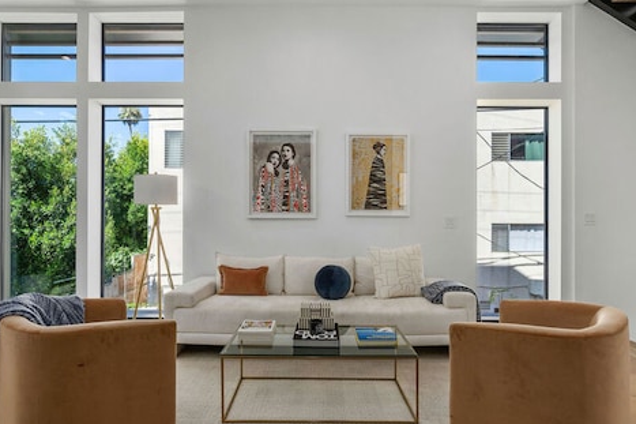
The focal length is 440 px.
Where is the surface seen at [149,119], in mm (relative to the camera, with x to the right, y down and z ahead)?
(-1912, -1048, 4921)

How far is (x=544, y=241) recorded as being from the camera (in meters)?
4.92

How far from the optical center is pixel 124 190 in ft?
16.1

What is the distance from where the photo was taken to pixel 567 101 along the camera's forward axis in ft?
15.1

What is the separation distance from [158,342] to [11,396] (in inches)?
22.6

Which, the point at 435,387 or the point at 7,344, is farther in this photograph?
the point at 435,387

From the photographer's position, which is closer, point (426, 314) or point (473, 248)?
point (426, 314)

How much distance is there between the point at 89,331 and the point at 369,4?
4.12m

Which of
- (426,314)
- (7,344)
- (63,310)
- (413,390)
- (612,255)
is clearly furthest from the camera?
(612,255)

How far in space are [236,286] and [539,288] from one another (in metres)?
3.37

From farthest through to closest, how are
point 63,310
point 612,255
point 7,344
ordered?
point 612,255 → point 63,310 → point 7,344

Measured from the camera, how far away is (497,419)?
1.83 m

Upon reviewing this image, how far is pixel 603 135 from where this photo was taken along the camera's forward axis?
4.54 metres

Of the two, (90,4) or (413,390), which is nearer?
(413,390)

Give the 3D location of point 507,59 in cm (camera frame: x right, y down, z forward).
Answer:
(211, -170, 491)

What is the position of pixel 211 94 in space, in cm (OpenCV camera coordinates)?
(-112, -124, 461)

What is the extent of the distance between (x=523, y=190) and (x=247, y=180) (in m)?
3.07

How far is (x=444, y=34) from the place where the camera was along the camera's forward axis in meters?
4.60

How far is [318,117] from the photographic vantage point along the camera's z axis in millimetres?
4603

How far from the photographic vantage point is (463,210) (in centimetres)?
460

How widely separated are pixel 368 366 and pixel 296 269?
1225 mm

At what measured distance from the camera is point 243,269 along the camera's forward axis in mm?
4222

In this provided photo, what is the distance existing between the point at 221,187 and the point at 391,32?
2.42m
